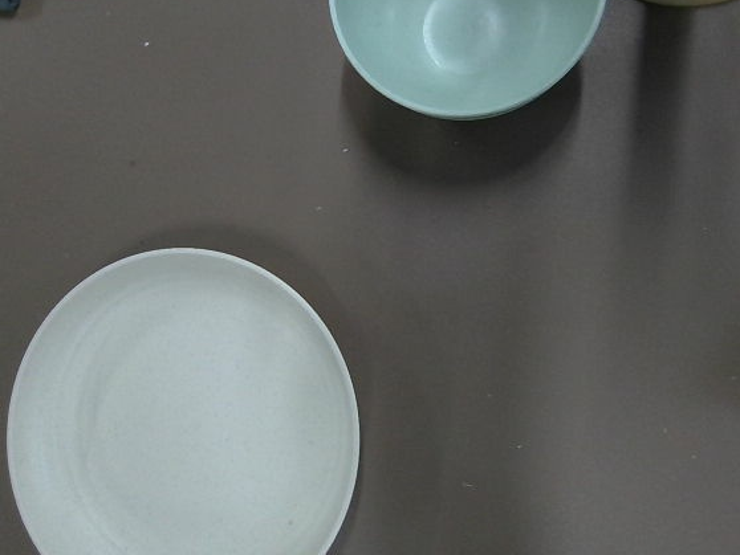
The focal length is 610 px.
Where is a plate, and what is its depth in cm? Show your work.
Position in the image: (183, 423)
Endpoints: (11, 402), (354, 402)
Apparent span = 354 - 11 = 343 px
True span ~ 19.5 cm
Distance from the camera = focal length * true span / apparent span = 610 * 19.5 / 343 = 34.7 cm
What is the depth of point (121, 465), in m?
0.347
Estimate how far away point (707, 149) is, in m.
0.325
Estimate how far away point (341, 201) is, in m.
0.350
